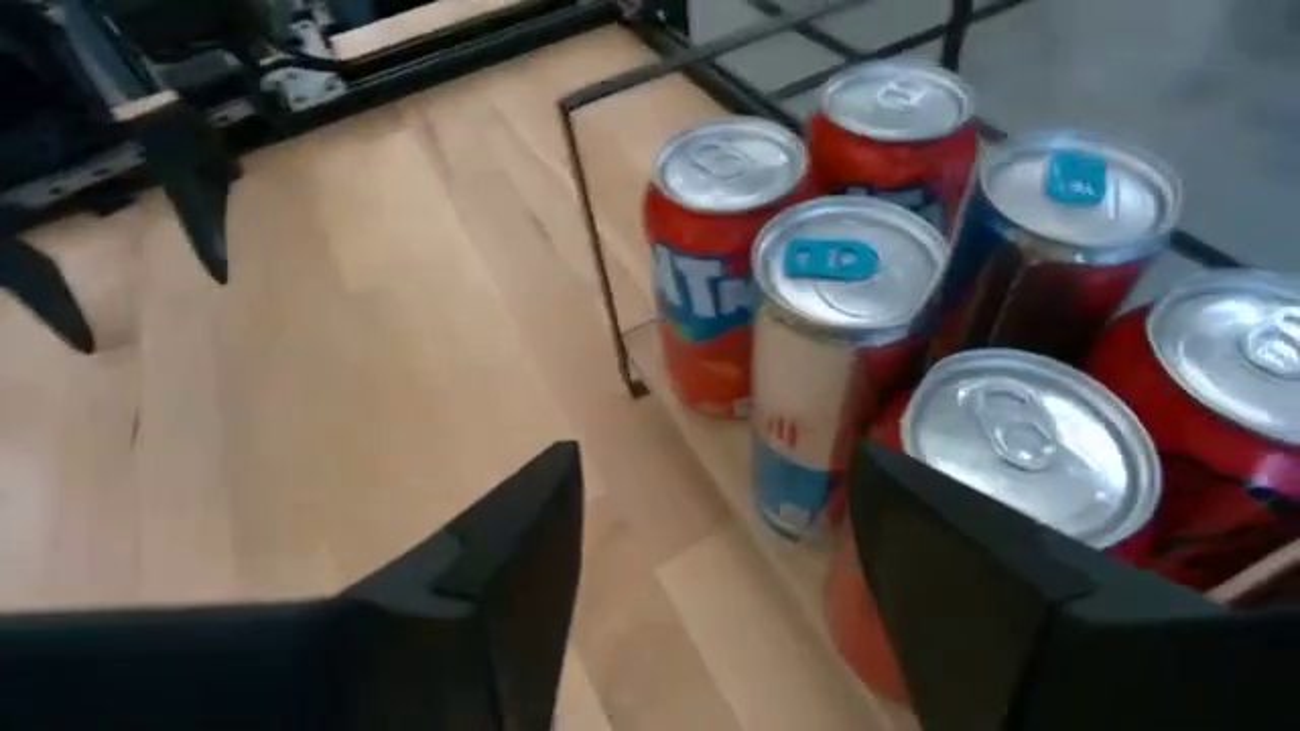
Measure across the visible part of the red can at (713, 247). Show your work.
Actual span ≈ 11.6 cm
Opposite edges: (672, 382), (753, 118)
Span in pixels = sqrt((753 - 672)^2 + (382 - 118)^2) = 276 px
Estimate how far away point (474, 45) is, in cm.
63.8
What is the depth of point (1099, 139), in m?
0.192
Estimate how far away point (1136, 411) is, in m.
0.160
